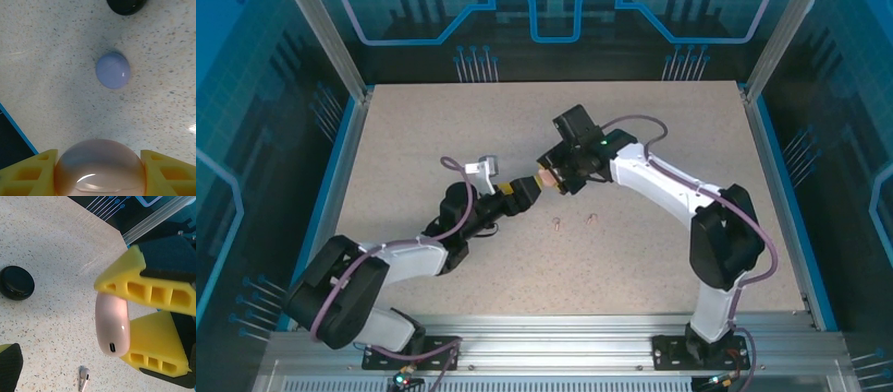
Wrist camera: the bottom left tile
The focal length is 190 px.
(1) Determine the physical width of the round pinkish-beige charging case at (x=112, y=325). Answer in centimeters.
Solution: 2.1 centimeters
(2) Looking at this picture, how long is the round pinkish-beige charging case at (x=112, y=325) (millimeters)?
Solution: 40 millimeters
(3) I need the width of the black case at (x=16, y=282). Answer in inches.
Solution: 1.9 inches
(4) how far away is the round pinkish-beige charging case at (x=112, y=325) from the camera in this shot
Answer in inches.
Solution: 4.5 inches
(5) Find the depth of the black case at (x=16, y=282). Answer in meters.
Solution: 0.244 meters
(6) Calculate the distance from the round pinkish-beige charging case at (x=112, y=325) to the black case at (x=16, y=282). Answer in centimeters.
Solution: 17.7 centimeters
